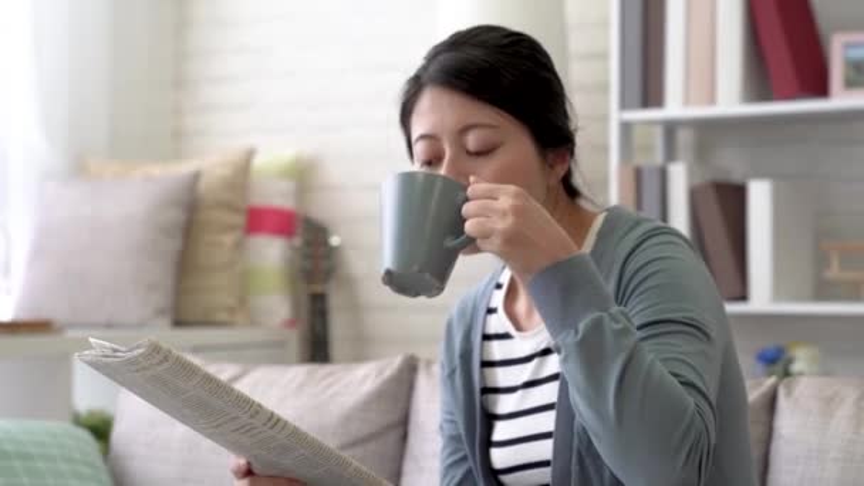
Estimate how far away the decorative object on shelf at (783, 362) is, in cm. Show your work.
Opposite edges: (756, 363), (820, 357)
Actual size ≈ 13.0 cm
Size in the image = √((820 − 756)² + (363 − 357)²) = 64 px
Focal length ≈ 1360 px
Depth = focal length × actual size / size in the image = 1360 × 13.0 / 64 = 276.2 cm
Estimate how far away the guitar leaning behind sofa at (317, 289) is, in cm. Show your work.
Opposite edges: (318, 220), (318, 363)
Actual size ≈ 36.1 cm
Size in the image = 363 − 220 = 143 px
Depth = focal length × actual size / size in the image = 1360 × 36.1 / 143 = 343.3 cm
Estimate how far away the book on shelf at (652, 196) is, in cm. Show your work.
Opposite edges: (651, 165), (652, 218)
Actual size ≈ 11.1 cm
Size in the image = √((652 − 651)² + (218 − 165)²) = 53 px
Depth = focal length × actual size / size in the image = 1360 × 11.1 / 53 = 284.8 cm
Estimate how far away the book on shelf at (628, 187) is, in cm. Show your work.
Opposite edges: (630, 164), (629, 209)
Actual size ≈ 9.4 cm
Size in the image = √((630 − 629)² + (209 − 164)²) = 45 px
Depth = focal length × actual size / size in the image = 1360 × 9.4 / 45 = 284.1 cm
